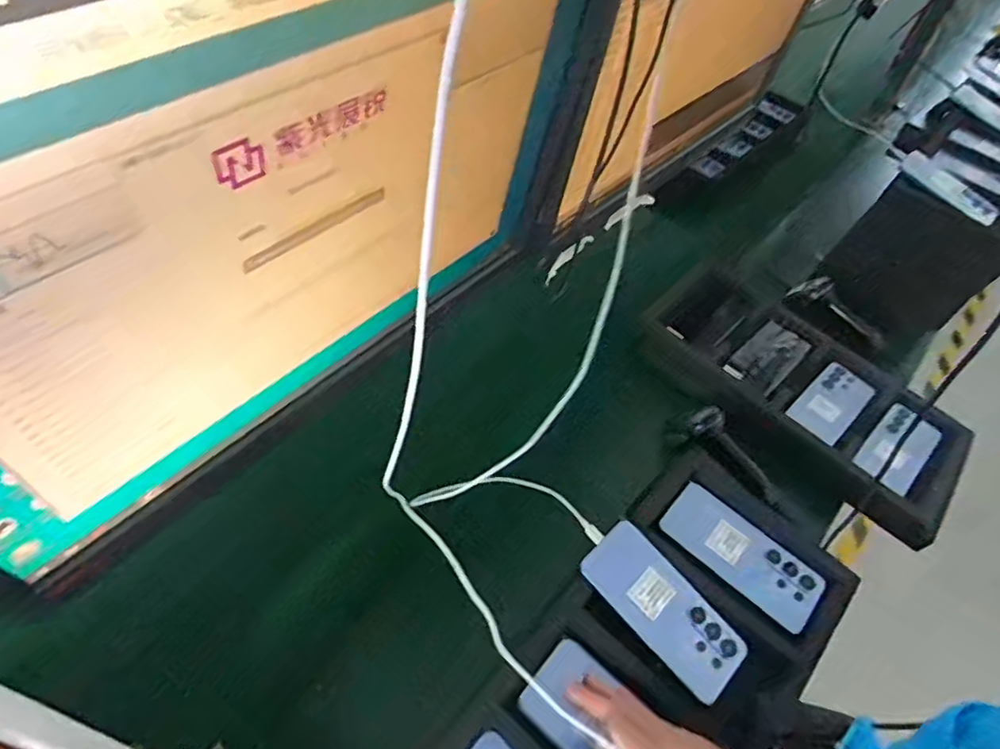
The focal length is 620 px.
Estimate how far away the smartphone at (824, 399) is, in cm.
90.1
